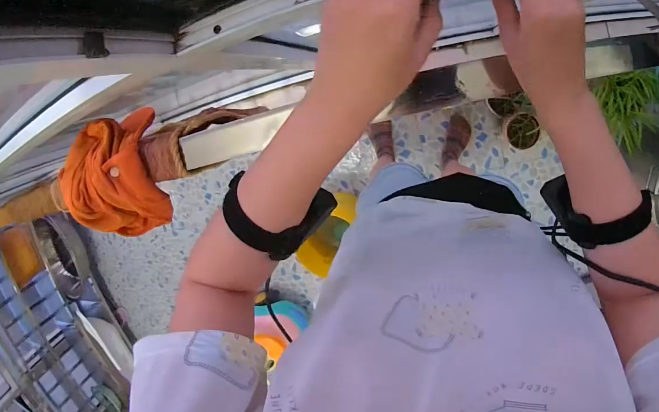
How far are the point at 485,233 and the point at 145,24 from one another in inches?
16.72

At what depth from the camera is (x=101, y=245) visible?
6.271ft

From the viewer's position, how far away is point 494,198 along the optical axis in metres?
0.436

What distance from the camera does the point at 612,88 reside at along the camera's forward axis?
0.850 metres

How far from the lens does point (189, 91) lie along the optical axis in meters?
1.394

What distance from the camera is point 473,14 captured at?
328mm

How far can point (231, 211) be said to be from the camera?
0.933ft

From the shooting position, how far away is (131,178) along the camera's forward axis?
40.1cm

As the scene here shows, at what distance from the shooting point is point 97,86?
1.090 ft

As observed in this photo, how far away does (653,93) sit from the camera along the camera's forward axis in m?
0.825

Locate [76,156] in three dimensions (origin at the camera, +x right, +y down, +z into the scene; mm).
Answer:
(-389, -56, 438)

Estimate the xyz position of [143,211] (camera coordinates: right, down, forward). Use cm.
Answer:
(-24.6, 1.5, 42.5)

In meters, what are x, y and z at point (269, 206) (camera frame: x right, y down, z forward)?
(-0.044, 0.001, 0.261)
